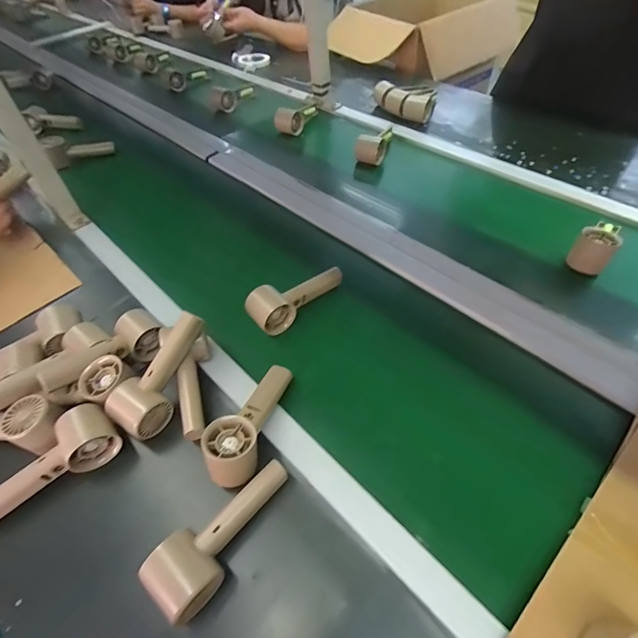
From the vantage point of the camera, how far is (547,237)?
3.522 feet

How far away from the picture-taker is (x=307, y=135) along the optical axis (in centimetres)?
106.1

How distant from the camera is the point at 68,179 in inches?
33.37

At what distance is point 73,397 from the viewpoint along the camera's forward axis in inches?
18.71

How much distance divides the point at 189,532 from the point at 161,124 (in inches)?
45.47

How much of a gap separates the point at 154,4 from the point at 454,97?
168.0 centimetres

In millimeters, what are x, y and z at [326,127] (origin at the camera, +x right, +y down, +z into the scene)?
(22, -573, 1135)

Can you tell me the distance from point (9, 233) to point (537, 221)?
1.253 m

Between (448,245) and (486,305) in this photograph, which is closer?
(486,305)

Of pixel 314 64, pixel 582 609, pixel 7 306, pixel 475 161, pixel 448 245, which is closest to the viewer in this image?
pixel 582 609

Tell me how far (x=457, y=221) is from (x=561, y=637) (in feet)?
3.305

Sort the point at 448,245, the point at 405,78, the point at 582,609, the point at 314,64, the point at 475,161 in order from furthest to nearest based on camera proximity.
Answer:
1. the point at 405,78
2. the point at 448,245
3. the point at 314,64
4. the point at 475,161
5. the point at 582,609

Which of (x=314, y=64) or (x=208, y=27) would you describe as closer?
(x=314, y=64)

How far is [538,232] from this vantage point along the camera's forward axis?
42.44 inches

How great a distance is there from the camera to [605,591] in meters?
0.393

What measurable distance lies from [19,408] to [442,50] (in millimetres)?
1458

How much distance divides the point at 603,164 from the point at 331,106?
0.687m

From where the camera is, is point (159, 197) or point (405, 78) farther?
point (405, 78)

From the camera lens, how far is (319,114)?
43.26 inches

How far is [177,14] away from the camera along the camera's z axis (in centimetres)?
178.3

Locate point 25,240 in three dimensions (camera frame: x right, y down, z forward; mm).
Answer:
(-569, -153, 734)

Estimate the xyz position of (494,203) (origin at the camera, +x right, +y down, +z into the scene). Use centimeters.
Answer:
(49.9, -32.7, 107.6)

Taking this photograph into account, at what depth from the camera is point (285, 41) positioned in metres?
1.476
